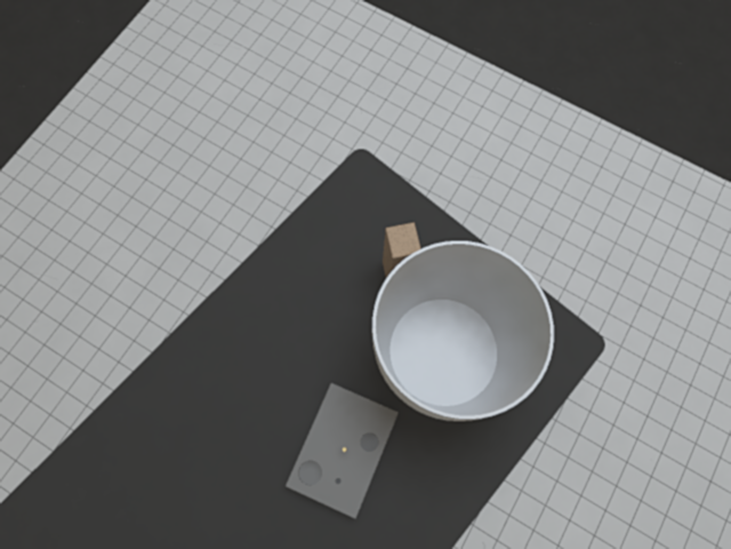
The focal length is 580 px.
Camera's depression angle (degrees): 73
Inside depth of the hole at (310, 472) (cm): 0.6
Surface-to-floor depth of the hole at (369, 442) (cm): 0.8
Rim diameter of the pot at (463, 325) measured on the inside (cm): 16.4
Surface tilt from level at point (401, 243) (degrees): 0
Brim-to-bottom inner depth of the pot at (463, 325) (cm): 13.9
